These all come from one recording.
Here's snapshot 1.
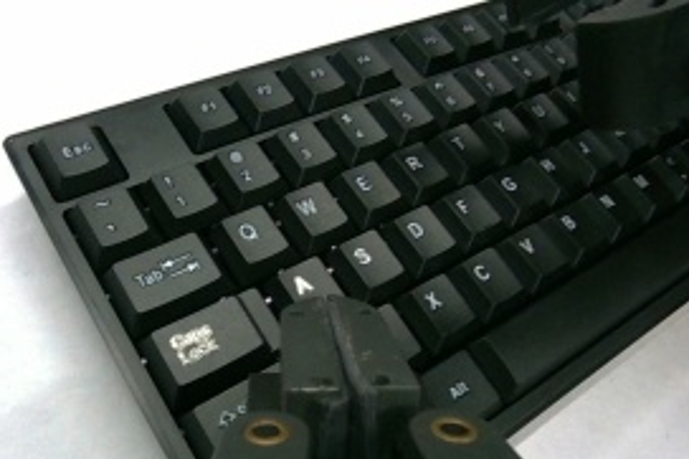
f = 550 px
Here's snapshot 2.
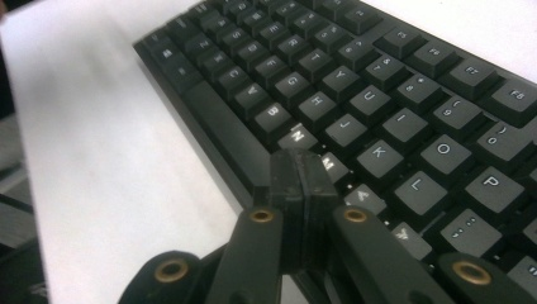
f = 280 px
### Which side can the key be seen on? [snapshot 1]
Left.

